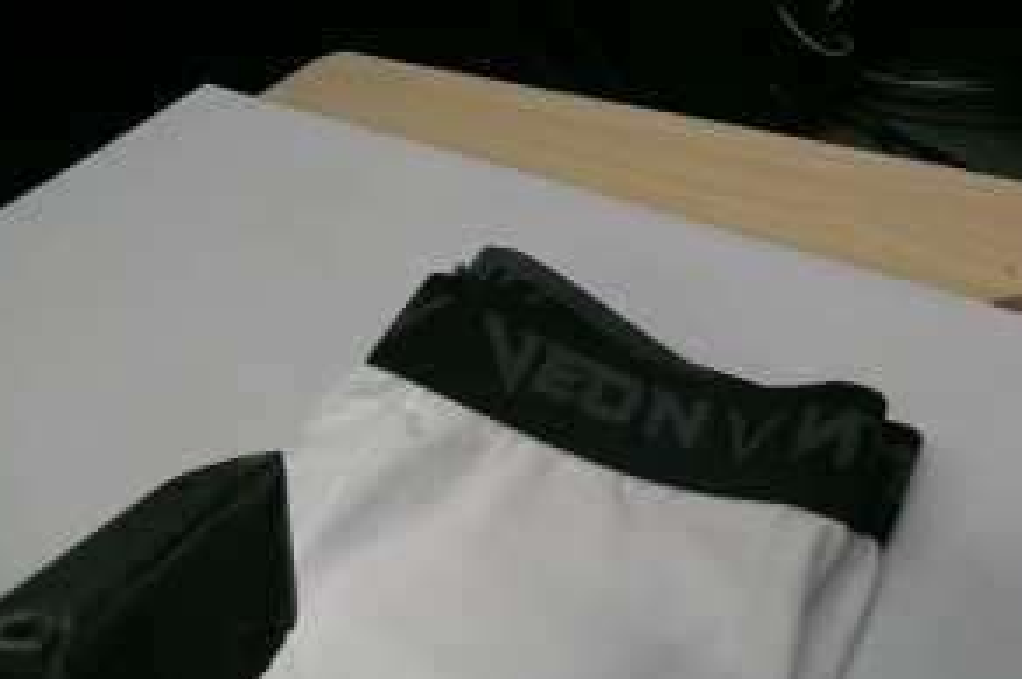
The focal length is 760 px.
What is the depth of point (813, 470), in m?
0.18
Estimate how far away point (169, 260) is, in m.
0.38
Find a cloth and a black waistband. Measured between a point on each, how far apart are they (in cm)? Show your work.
Cloth: pixel (586, 565), depth ~ 20.3 cm
Black waistband: pixel (502, 337), depth ~ 21.7 cm
Gap in the image plane ~ 6.7 cm
Depth gap = 21.7 - 20.3 = 1.4 cm
Straight-line distance = sqrt(gap in the image plane**2 + depth gap**2) = sqrt(6.7**2 + 1.4**2) = 6.8 cm
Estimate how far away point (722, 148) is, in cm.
37.2
